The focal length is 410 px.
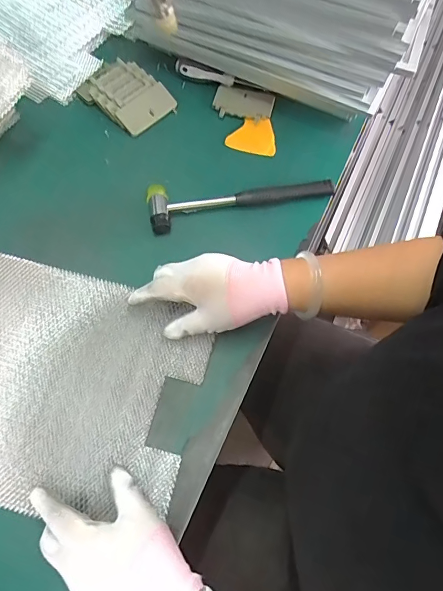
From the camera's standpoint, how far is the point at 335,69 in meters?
0.50

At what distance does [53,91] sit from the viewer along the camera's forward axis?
588 millimetres

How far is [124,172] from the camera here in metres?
0.55

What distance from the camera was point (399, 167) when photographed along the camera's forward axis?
837mm

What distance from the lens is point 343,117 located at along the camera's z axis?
563 mm

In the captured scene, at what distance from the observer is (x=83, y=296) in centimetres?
47.4

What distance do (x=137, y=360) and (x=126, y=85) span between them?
38.7cm

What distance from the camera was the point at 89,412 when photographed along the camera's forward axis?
0.44 metres

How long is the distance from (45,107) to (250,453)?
2.704 ft

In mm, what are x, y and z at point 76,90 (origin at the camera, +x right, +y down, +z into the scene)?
(-209, -297, 587)

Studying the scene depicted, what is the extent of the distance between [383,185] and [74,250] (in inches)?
24.53

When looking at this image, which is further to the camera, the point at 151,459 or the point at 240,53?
the point at 240,53

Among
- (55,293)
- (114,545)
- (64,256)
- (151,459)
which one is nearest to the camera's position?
(114,545)

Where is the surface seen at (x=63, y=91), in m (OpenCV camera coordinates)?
(-0.228, -0.296, 0.587)

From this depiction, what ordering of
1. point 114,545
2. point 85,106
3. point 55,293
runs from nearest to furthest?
point 114,545
point 55,293
point 85,106

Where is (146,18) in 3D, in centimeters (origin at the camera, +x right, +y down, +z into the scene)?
(-10.0, -37.1, 54.3)

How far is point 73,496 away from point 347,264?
361 mm

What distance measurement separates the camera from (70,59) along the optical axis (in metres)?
0.60

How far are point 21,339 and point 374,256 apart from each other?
401 millimetres

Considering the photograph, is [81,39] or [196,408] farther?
[81,39]

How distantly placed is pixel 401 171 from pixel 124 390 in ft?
2.33

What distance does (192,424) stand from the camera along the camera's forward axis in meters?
0.44

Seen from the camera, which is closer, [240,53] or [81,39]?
[240,53]
